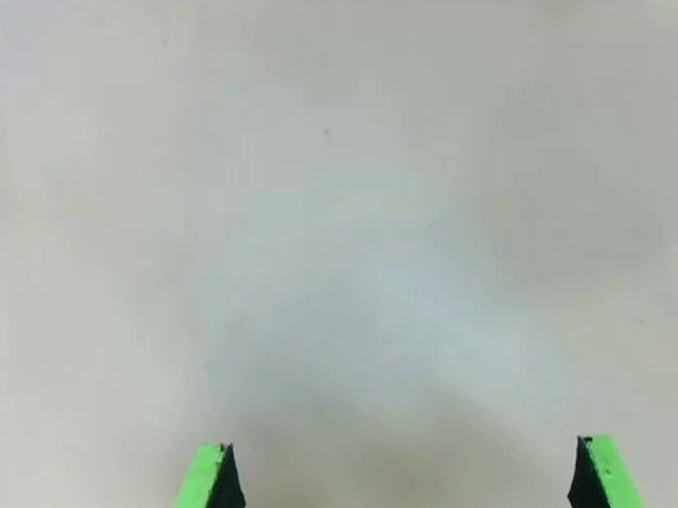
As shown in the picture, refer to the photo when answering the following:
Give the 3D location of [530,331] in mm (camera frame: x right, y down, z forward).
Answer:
(84, 33, 253)

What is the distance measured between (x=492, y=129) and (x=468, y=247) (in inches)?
2.29

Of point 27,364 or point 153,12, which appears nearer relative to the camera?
point 27,364

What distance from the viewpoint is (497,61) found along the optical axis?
0.274 metres

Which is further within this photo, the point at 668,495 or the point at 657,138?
the point at 657,138

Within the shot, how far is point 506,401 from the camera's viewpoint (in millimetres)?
247

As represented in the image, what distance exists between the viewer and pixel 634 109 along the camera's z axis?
0.275 metres

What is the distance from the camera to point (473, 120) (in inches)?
10.53

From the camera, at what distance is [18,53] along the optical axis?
10.28 inches

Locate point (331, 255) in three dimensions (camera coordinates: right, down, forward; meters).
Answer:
(-0.003, 0.001, 0.253)

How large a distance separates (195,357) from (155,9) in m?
0.168

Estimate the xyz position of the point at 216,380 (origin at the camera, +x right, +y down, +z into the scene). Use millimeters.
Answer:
(-51, 52, 241)

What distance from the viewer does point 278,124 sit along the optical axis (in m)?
0.261

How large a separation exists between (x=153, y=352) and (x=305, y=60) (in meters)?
0.146

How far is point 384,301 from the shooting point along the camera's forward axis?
25.1 centimetres

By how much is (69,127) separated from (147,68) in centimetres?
4.5

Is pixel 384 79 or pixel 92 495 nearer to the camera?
pixel 92 495

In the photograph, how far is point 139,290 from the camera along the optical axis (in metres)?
0.245

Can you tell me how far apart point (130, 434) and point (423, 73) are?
0.207 meters

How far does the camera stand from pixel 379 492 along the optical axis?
237 millimetres

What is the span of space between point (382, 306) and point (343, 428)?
5.4cm
